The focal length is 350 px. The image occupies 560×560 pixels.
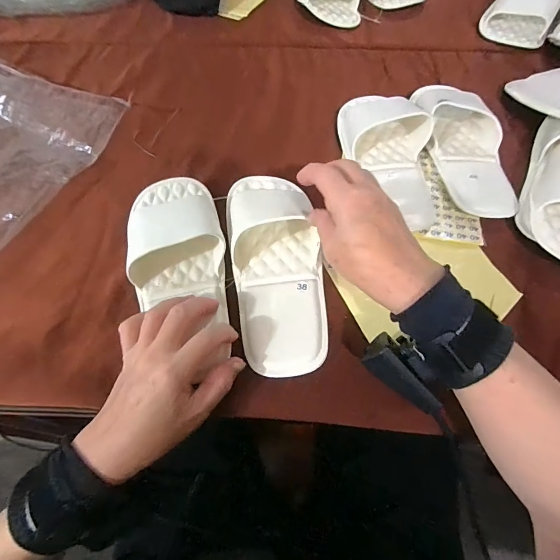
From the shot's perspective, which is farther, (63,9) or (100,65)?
(63,9)

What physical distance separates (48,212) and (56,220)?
0.016 m

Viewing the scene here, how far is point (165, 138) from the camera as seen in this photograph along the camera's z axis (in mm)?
489

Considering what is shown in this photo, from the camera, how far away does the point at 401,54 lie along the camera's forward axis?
59.3 centimetres

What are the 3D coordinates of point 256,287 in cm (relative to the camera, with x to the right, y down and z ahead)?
(-2.3, 0.8, 34.7)

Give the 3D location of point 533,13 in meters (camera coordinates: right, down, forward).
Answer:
(0.447, -0.470, 0.610)

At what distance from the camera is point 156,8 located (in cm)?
66.2

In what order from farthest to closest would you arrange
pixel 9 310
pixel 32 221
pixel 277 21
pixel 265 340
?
pixel 277 21
pixel 32 221
pixel 9 310
pixel 265 340

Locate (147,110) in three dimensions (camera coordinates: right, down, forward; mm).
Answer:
(-199, -255, 519)

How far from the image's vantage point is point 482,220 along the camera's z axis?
40.4 centimetres

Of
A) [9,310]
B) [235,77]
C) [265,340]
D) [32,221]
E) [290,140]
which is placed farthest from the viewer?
[235,77]

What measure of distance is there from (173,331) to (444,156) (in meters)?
0.395

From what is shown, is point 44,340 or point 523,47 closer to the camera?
point 44,340

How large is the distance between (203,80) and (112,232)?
0.325 m

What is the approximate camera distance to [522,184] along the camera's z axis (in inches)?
17.13

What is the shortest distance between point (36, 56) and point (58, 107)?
0.748 ft

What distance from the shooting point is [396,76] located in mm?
563

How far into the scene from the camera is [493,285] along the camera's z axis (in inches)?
14.18

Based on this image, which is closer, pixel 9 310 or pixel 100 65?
pixel 9 310

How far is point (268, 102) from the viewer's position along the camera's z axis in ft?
1.775

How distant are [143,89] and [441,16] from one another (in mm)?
566

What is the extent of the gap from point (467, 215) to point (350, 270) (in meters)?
0.233

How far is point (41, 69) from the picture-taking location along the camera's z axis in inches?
22.59
